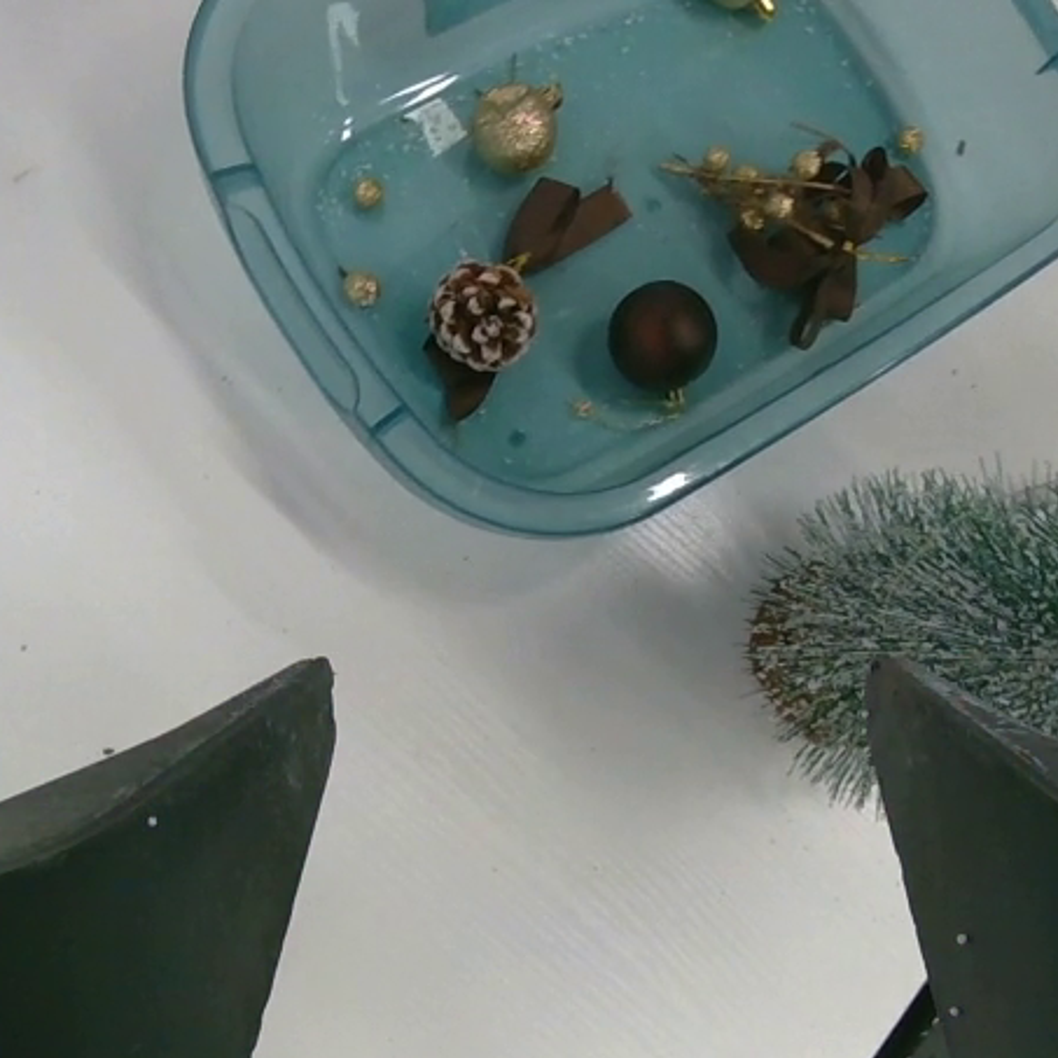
Operator: Before the grasp: does the pine cone at (484,314) fit within a 6 centimeters grip aperture? Write 1 for yes and 0 for no.
Robot: 1
Operator: Before the grasp: does the dark brown ball at (664,337) fit within a 10 centimeters grip aperture? Write 1 for yes and 0 for no.
Robot: 1
Operator: Compute the norm of the vector from the pine cone at (484,314) to the small gold ball at (363,290). Give it in cm. Just the number.
Robot: 5.8
Operator: what depth is the small gold ball at (363,290) at
Give it in cm. Just the number.
Robot: 38.8
